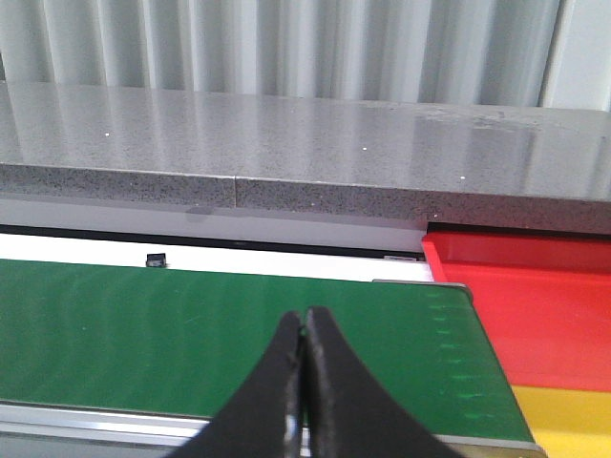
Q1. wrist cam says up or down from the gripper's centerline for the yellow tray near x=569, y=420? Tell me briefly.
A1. It's down.

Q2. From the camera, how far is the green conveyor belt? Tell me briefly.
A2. The depth is 31.0cm.

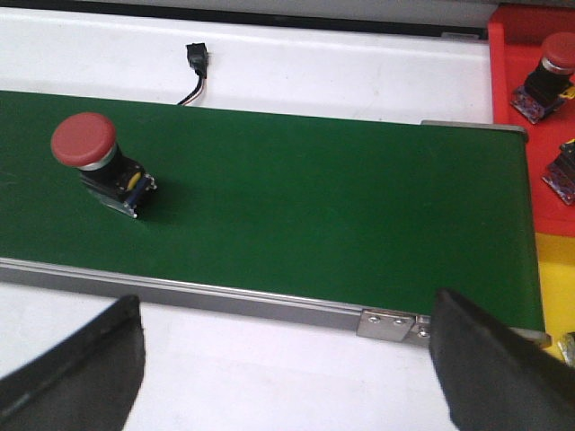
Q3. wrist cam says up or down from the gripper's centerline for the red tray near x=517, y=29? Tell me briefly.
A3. It's up.

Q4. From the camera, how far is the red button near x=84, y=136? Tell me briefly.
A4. The depth is 25.9cm.

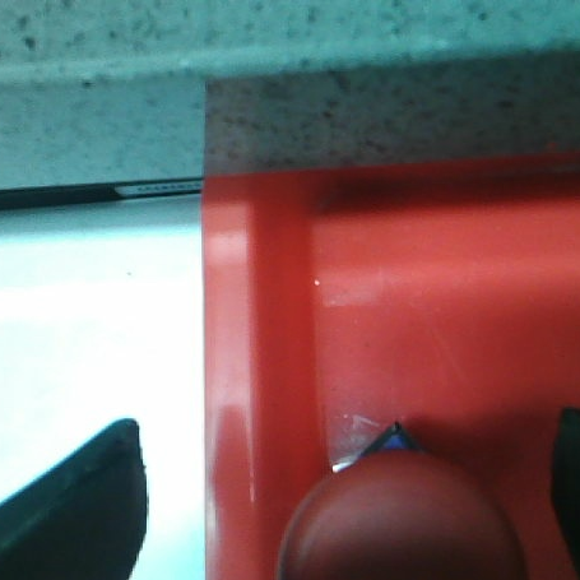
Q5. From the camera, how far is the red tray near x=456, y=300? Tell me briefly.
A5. The depth is 18.2cm.

